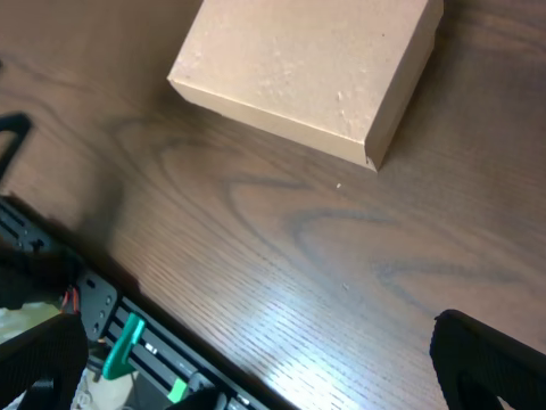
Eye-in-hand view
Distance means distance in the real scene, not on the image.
The estimated distance from the spot at <204, 161> to the spot at <182, 195> is 0.05 m.
The distance between the lens and the spot at <490, 263> is 0.32 m.
Measured point to point, the spot at <262, 370> and the spot at <428, 338> are 0.16 m apart.
The segment joining the spot at <490, 263> and the spot at <418, 21> has a length of 0.20 m.
In this image, the depth of the spot at <428, 338> is roughly 0.33 m.
The nearer to the camera, of the spot at <429, 154> and the spot at <204, 161>, is the spot at <429, 154>.
The camera sees the spot at <182, 195> at a depth of 0.44 m.
How much farther the spot at <262, 370> is than the spot at <418, 21> from the camera: 0.11 m.
